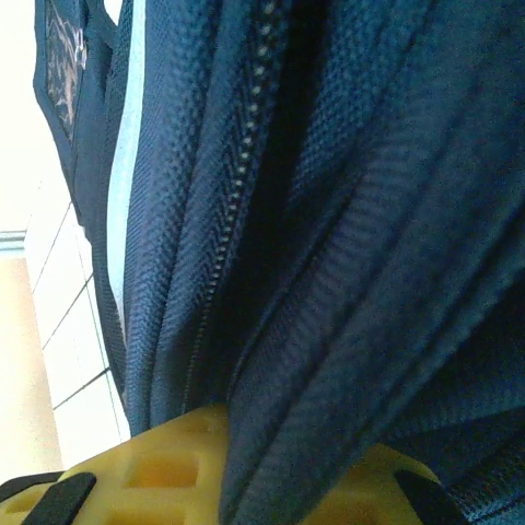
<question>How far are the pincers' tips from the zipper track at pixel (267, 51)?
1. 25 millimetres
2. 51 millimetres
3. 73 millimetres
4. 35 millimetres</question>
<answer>3.</answer>
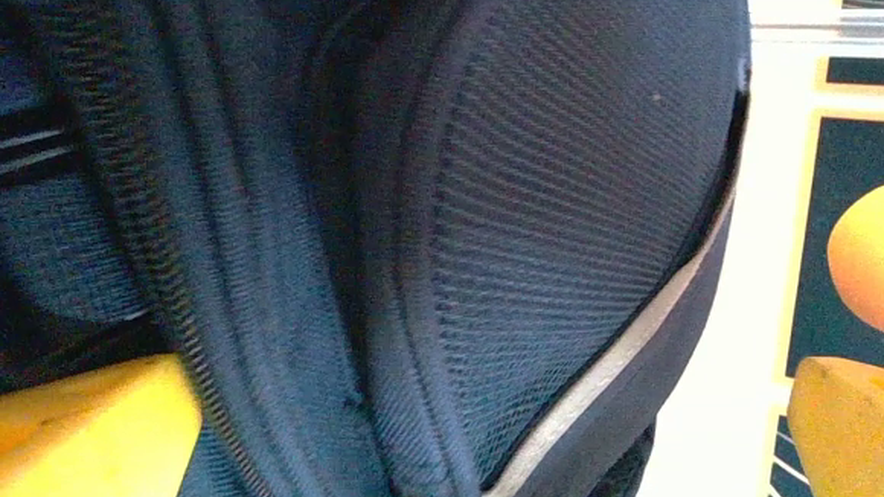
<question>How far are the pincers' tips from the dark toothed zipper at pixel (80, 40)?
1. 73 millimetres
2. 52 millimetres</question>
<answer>1.</answer>
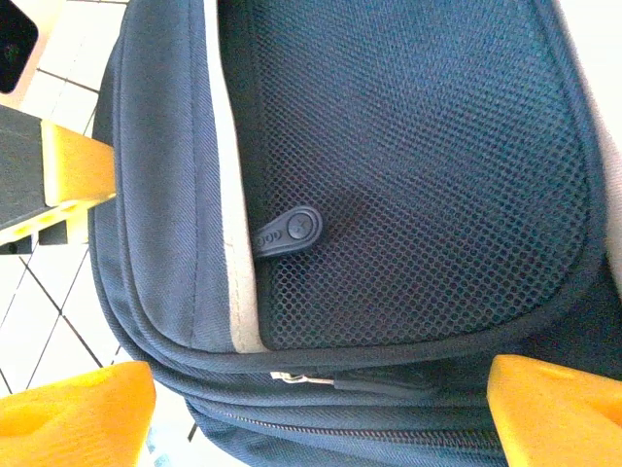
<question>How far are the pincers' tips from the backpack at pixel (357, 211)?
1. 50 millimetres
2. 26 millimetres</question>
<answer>1.</answer>
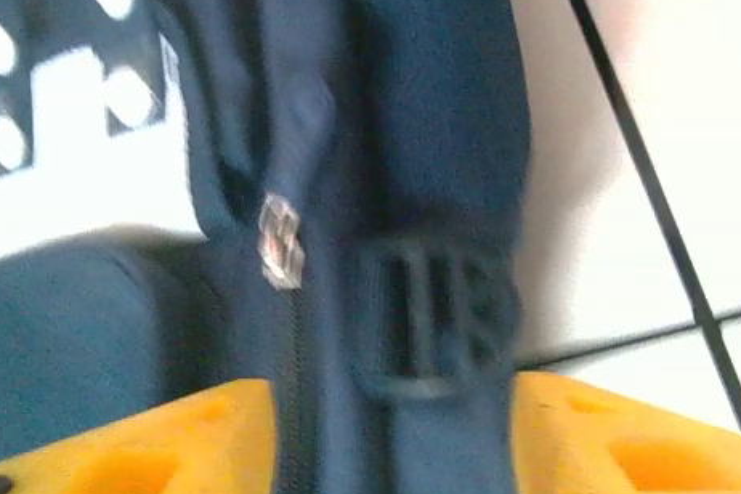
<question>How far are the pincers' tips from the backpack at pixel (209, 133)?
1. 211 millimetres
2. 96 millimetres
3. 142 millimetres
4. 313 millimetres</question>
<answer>2.</answer>
